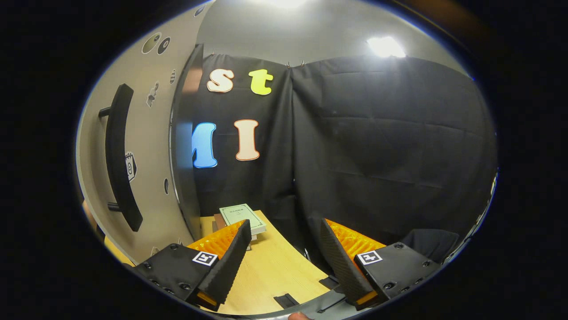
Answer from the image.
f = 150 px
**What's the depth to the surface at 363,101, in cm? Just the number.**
67.3

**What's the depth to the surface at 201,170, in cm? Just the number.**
74.6

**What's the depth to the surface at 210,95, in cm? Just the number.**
72.6

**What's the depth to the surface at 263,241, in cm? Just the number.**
54.9

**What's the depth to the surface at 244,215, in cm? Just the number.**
62.0

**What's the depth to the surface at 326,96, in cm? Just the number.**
82.2

